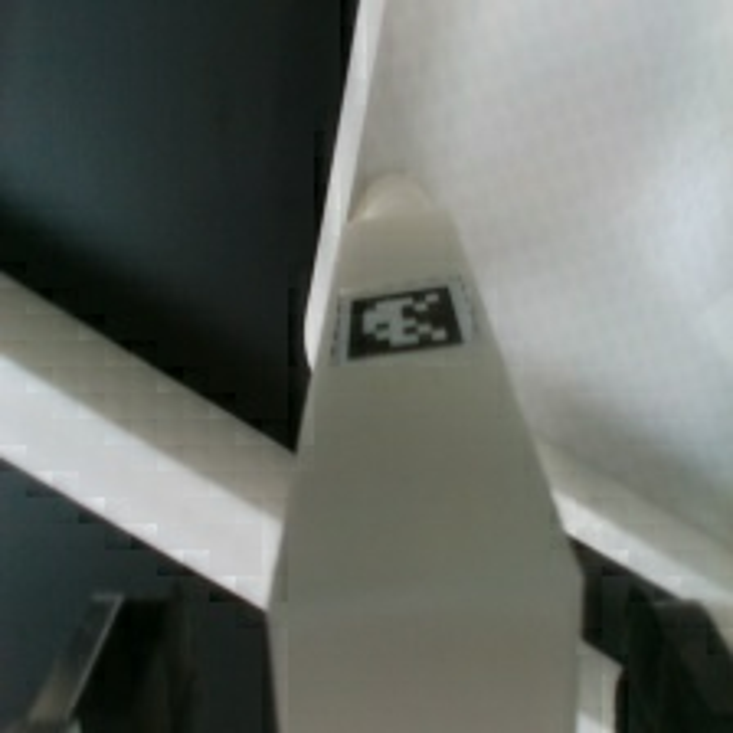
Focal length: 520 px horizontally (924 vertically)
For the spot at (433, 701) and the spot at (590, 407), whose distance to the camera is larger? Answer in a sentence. My answer is the spot at (590, 407).
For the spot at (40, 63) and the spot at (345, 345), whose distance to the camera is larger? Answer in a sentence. The spot at (40, 63) sits farther back.
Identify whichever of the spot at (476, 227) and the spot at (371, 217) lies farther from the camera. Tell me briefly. The spot at (476, 227), I'd say.
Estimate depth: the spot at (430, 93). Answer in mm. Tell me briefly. Around 168 millimeters.
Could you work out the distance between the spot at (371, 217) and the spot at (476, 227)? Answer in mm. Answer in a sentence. It comes to 43 millimeters.
